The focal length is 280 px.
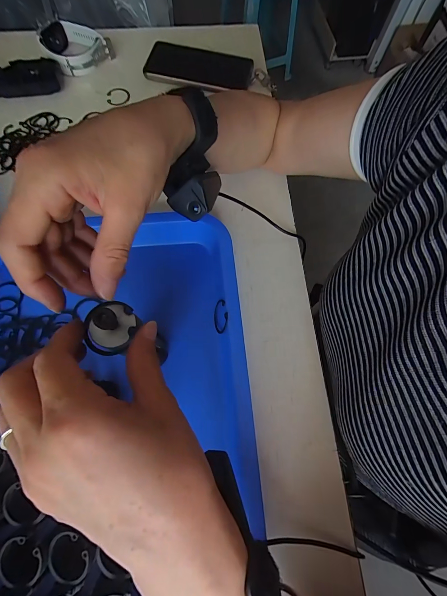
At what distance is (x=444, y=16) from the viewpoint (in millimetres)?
1185

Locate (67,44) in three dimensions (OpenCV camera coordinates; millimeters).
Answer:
(-255, -415, 455)

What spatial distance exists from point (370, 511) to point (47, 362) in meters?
0.382

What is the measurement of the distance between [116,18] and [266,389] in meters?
0.697

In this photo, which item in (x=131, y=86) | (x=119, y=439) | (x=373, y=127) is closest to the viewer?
(x=119, y=439)

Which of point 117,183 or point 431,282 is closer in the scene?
point 117,183

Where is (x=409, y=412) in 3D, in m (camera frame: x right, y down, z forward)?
(0.126, 0.077, 0.188)

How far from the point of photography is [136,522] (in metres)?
0.115

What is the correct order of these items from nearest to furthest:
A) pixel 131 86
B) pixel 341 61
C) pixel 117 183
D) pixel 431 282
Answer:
pixel 117 183
pixel 431 282
pixel 131 86
pixel 341 61

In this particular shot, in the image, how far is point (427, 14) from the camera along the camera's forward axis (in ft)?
4.023

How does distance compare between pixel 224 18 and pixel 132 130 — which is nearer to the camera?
pixel 132 130

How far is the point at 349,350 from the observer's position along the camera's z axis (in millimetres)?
248

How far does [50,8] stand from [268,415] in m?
0.713

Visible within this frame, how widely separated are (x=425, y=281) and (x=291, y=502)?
229 millimetres

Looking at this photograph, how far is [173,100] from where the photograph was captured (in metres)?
0.190

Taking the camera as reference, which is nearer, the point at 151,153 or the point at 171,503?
the point at 171,503

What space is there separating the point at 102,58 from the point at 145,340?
1.660 feet

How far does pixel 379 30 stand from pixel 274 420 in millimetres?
1936

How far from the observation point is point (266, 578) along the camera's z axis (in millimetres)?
137

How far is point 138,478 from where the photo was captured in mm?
118

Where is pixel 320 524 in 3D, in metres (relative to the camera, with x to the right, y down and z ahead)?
(0.090, 0.209, 0.256)

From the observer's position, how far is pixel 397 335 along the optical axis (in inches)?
7.94

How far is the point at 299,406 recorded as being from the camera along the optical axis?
0.288 meters
